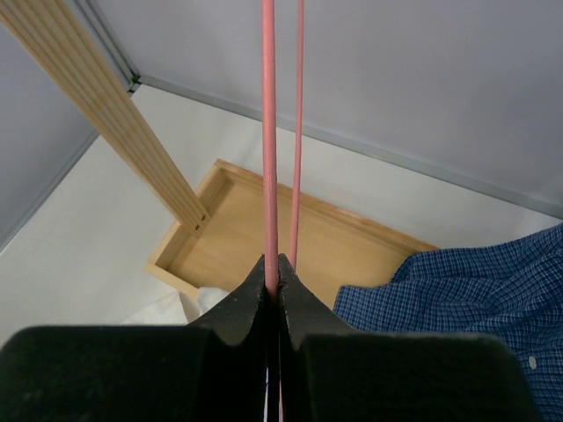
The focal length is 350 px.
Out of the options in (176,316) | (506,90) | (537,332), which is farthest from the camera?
(176,316)

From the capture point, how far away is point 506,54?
1.384 ft

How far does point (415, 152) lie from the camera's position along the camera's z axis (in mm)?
649

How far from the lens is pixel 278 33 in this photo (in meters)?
0.56

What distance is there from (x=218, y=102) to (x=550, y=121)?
24.14 inches

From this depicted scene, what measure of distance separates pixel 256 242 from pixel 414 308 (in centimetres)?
27.7

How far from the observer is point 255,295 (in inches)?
3.90

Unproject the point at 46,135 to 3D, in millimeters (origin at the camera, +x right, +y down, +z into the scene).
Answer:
(-501, -167, 726)

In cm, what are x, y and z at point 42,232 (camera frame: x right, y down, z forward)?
(-46.9, 3.7, 66.9)

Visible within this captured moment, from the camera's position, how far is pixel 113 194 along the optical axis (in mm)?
691

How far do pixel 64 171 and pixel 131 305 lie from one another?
14.45 inches

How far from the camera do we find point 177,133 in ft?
2.44

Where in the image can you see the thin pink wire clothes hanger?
(270,133)

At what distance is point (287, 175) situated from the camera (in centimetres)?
67.2

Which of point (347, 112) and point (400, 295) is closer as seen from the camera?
point (400, 295)

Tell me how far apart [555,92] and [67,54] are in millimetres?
550

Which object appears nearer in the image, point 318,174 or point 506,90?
point 506,90

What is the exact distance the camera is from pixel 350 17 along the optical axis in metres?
0.47
